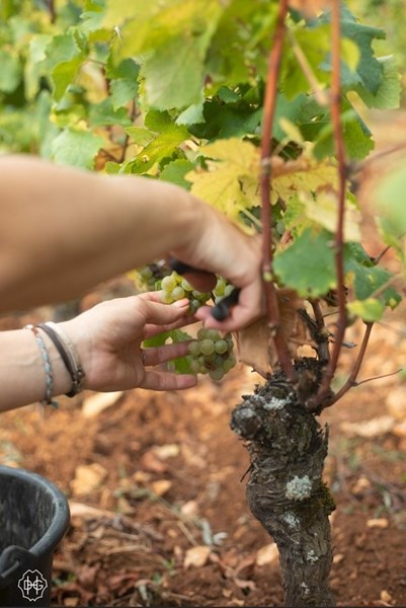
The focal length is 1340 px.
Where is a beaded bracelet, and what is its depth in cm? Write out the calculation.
Pixel: (46, 367)
Opposite edges: (32, 325), (53, 406)
Apparent size = sqrt((53 - 32)**2 + (406 - 325)**2) = 84 px
True size ~ 6.4 cm
Depth = focal length * true size / apparent size = 1340 * 6.4 / 84 = 102.1 cm
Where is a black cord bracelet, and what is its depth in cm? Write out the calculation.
Pixel: (66, 360)
Opposite edges: (46, 323), (80, 390)
Apparent size = sqrt((80 - 46)**2 + (390 - 323)**2) = 75 px
True size ~ 5.7 cm
Depth = focal length * true size / apparent size = 1340 * 5.7 / 75 = 101.8 cm
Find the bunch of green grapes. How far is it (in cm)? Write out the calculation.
Pixel: (212, 354)
Opposite edges: (200, 328), (221, 378)
Apparent size = sqrt((221 - 200)**2 + (378 - 328)**2) = 54 px
True size ~ 4.1 cm
Depth = focal length * true size / apparent size = 1340 * 4.1 / 54 = 101.7 cm
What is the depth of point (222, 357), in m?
1.026
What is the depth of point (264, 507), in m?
1.007
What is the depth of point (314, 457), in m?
1.001
